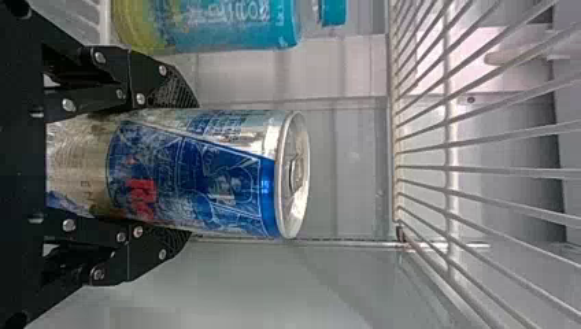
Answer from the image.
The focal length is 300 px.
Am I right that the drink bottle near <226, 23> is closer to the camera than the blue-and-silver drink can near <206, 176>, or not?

No

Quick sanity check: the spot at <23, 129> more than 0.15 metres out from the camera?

No

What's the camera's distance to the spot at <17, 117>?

8.0 centimetres

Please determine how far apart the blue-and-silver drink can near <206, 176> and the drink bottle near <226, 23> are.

18.6 centimetres

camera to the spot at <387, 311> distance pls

20.0 centimetres

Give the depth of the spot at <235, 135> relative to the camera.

11.5 centimetres

